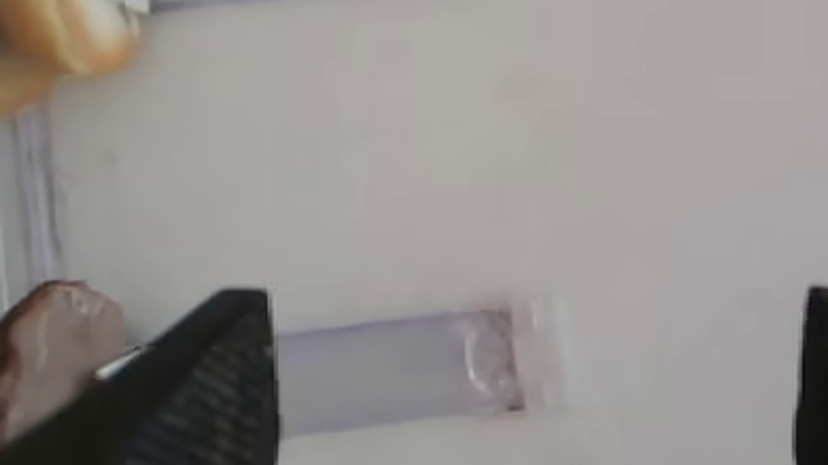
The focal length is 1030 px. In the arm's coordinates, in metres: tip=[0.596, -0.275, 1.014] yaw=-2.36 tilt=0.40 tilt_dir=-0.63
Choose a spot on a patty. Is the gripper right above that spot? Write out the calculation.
Patty: pixel (26, 355)
Where the gripper would land: (574, 226)
Gap right in the image ≈ -0.142 m
Gap up in the image ≈ -0.031 m
Image right, in the arm's axes = (cos(yaw), sin(yaw)) = (cos(-2.36), sin(-2.36)) = (-0.710, -0.704)
Image up, in the arm's axes = (-sin(yaw), cos(yaw)) = (0.704, -0.710)
Move = gap right × image right + gap up × image up = -0.142 × (-0.710, -0.704) + (-0.031) × (0.704, -0.710) = (0.079, 0.122) m
Goal = tip + move = (0.596, -0.275) + (0.079, 0.122) = (0.675, -0.153) m
Distance to move = √(0.079² + 0.122²) = 0.145 m
Lined up (within 0.02 m)? 0.145 ≥ 0.02, so no
